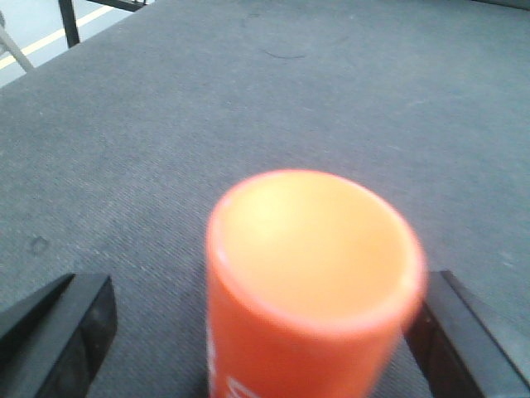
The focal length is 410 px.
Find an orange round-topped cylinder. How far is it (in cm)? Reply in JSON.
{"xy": [315, 264], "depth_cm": 7.5}
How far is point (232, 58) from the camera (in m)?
0.305
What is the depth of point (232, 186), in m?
0.204
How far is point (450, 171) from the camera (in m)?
0.231
